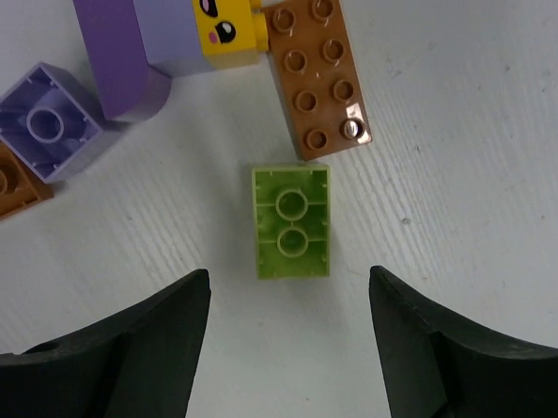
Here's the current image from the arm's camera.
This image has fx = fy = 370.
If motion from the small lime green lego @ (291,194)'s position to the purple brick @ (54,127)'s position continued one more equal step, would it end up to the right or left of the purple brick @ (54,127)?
Left.
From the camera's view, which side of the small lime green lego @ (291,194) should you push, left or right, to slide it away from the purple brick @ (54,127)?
Left.
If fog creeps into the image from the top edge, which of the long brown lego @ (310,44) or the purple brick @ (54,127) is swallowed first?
The long brown lego.
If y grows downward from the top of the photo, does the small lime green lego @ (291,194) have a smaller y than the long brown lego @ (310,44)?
No.
